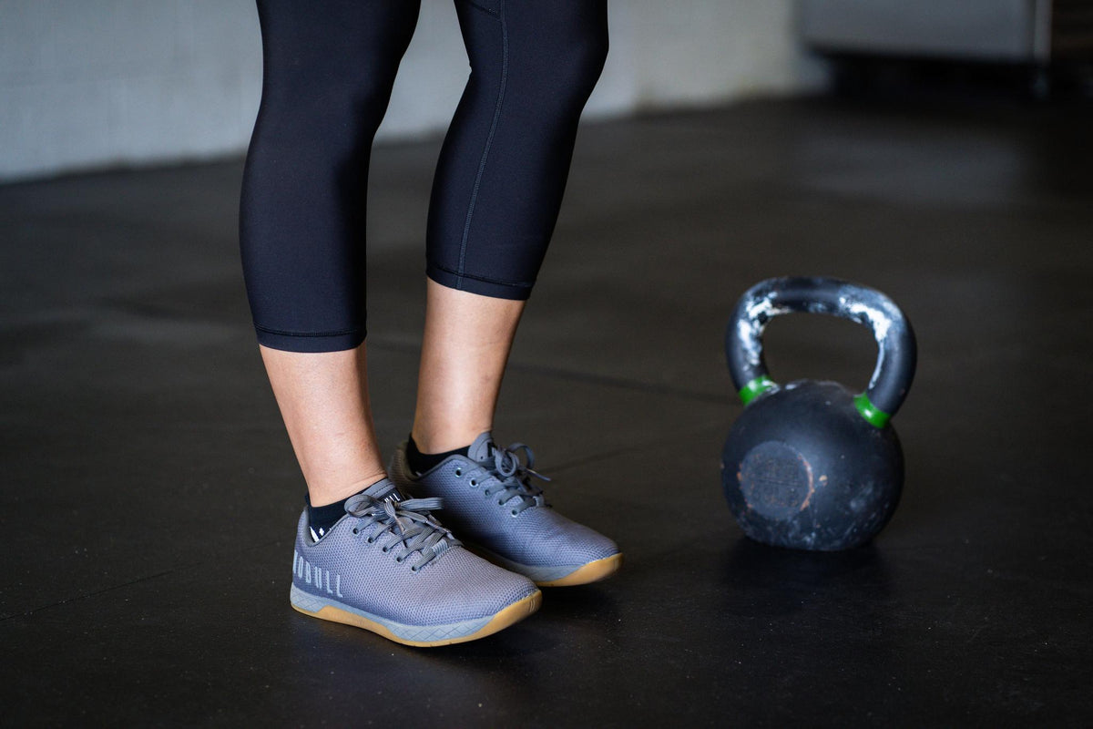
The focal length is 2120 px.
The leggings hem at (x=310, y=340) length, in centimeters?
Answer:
9.6cm, roughly.
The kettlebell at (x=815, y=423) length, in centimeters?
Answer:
28.6cm, roughly.
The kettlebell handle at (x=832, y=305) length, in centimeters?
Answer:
20.5cm, roughly.
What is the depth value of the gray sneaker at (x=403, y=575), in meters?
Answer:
1.982m from the camera.
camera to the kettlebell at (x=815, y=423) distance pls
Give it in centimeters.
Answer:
Looks like 223.2cm.
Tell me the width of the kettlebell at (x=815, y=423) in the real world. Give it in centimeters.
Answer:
It measures about 16.8cm.
